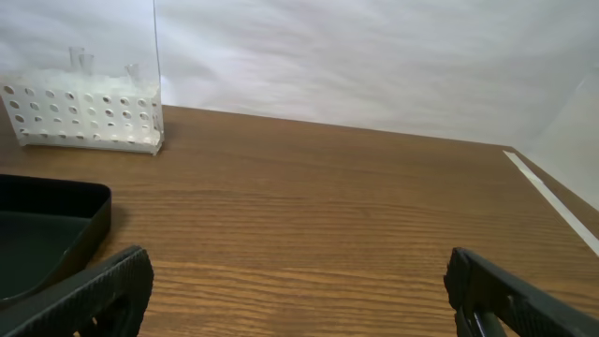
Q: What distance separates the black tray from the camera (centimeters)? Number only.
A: 31
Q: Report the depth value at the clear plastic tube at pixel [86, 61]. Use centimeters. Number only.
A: 55
